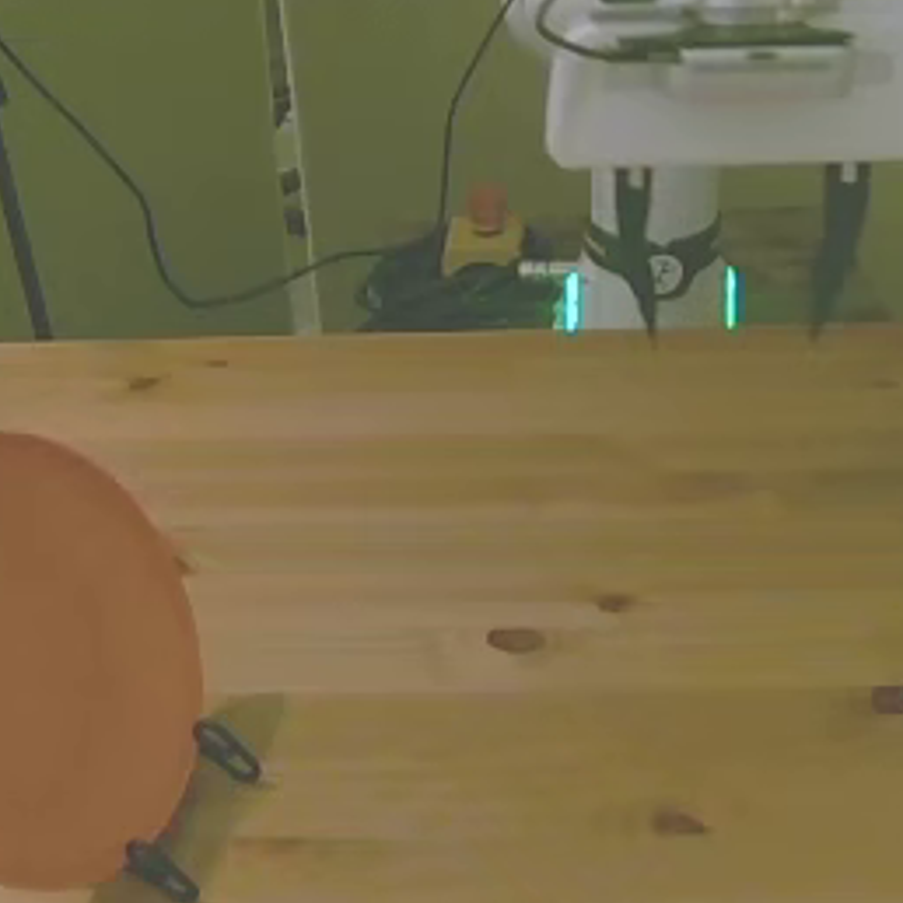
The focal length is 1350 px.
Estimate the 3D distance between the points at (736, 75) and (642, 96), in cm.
4.8
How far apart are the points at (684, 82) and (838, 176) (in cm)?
9.7
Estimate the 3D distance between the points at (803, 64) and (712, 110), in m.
0.049
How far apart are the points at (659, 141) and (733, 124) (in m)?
0.038
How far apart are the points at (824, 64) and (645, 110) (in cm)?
9.1
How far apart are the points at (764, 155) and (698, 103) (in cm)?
4.5
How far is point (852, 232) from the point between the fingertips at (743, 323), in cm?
7.7
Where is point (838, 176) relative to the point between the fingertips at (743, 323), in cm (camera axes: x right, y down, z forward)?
3.9, -7.3, -5.0
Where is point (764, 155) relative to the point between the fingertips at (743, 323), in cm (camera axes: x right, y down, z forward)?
-0.2, -8.2, -5.9
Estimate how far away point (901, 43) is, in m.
0.669
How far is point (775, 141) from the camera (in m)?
0.694
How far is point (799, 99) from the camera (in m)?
0.685
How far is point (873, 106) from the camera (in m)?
0.683
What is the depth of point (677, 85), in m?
0.689
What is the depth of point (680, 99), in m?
0.689
